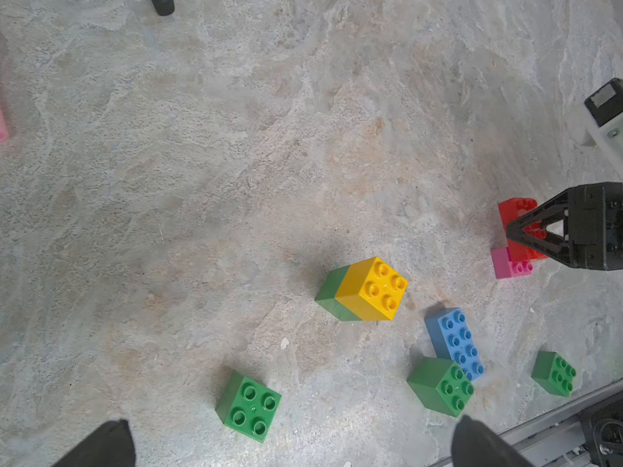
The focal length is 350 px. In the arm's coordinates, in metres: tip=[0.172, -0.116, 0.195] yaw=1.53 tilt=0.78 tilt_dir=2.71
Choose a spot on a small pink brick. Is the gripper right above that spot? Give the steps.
Small pink brick: at (508, 265)
Spot straight below the gripper: (207, 366)
Error right in the picture ~ 0.311 m
Error up in the picture ~ 0.088 m
Picture right, in the arm's axes = (cos(yaw), sin(yaw)) = (cos(1.53), sin(1.53)) = (0.041, 0.999)
Picture up, in the arm's axes = (-sin(yaw), cos(yaw)) = (-0.999, 0.041)
Move = error right * picture right + error up * picture up = 0.311 * (0.041, 0.999) + 0.088 * (-0.999, 0.041) = (-0.075, 0.314) m
New position = tip + move = (0.172, -0.116) + (-0.075, 0.314) = (0.097, 0.198) m
Length of the move = sqrt((-0.075)**2 + 0.314**2) = 0.323 m
Lined up (within 0.02 m)? 0.323 >= 0.02, so no
